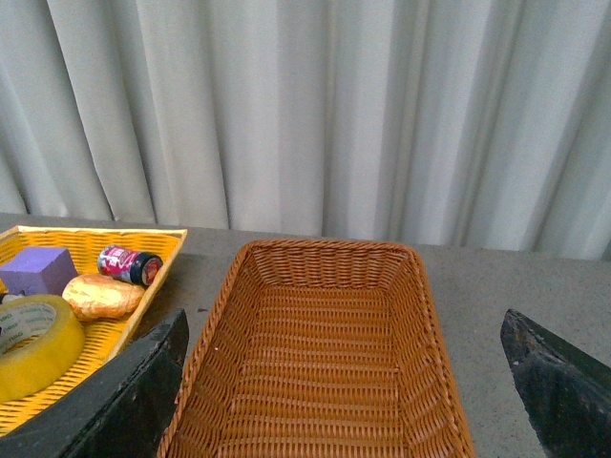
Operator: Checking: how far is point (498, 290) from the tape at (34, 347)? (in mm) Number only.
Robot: 585
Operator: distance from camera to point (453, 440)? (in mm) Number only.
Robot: 289
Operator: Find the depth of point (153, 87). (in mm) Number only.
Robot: 553
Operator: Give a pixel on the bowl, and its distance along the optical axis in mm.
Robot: Not in the image.
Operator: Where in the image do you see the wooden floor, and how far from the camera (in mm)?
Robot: No wooden floor in view.
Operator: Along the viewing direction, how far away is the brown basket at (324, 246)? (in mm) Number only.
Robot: 522
